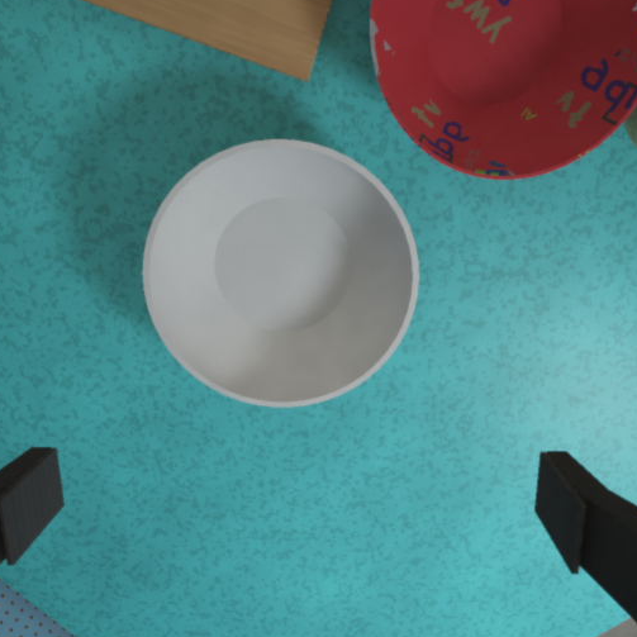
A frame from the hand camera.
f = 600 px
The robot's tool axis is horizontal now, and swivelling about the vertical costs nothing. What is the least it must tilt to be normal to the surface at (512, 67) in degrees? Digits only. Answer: 90
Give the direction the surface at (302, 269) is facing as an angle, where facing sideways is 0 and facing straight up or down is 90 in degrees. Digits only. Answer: 90
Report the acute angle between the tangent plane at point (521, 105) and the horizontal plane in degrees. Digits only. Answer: 43
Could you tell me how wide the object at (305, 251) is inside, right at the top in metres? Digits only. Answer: 0.127
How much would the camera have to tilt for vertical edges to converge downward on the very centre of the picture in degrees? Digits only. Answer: 19
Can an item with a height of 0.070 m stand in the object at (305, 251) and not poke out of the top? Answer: No
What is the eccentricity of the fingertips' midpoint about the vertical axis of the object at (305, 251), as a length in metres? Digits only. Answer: 0.007
